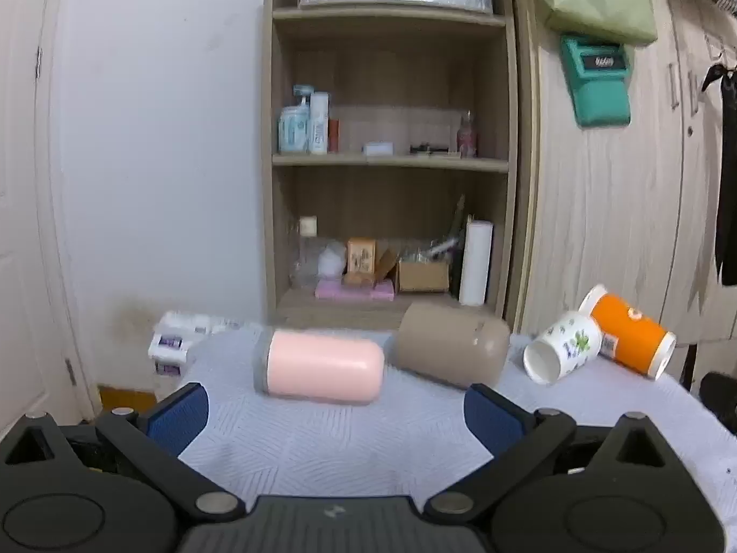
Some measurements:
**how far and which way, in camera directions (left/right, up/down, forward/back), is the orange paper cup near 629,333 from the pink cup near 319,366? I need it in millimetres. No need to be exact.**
373 to the right; 16 up; 40 forward

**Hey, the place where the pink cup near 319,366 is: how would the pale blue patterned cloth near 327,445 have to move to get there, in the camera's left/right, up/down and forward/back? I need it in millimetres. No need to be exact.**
7 to the left; 58 up; 43 forward

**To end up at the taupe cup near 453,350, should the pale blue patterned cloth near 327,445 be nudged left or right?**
right

